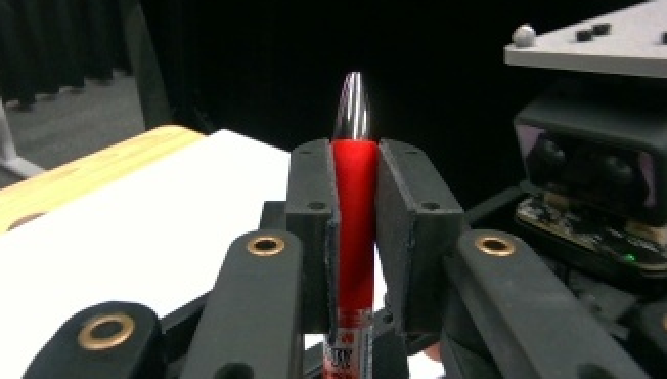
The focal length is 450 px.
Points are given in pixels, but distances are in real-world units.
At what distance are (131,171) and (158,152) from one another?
4.9cm

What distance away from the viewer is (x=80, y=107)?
2.074 metres

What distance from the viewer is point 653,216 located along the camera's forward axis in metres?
0.121

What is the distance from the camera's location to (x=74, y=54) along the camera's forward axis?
2.129 meters

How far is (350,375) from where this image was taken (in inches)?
4.10

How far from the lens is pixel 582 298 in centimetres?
12.3

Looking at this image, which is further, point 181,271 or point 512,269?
point 181,271

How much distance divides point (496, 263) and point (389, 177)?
3.1 cm

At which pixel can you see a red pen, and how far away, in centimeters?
[357,220], 9.8 centimeters

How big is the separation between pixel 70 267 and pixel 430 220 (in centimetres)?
34.2

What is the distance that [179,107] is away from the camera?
55.48 inches

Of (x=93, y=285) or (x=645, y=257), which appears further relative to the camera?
(x=93, y=285)

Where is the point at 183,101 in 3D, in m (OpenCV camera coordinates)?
(-0.475, -0.277, 1.394)

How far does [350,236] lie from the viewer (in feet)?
0.319

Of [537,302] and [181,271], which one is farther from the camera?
[181,271]

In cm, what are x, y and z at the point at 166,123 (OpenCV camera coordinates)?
(-54.1, -21.2, 143.1)

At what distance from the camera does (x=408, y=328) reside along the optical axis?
0.084 meters

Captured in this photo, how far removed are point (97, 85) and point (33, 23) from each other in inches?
17.15
